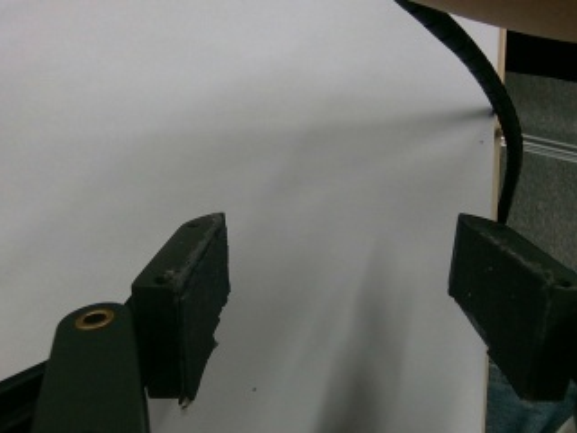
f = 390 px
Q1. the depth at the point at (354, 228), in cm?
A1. That's 18.0 cm.

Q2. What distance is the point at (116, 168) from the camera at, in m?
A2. It's about 0.212 m away.

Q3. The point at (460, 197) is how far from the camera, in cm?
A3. I'd estimate 19.0 cm.

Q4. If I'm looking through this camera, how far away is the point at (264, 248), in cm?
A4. Roughly 17.4 cm from the viewpoint.

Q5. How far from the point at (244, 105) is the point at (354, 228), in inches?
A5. That's roughly 4.6 in.

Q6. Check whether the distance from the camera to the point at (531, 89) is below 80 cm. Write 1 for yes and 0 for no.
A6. 0

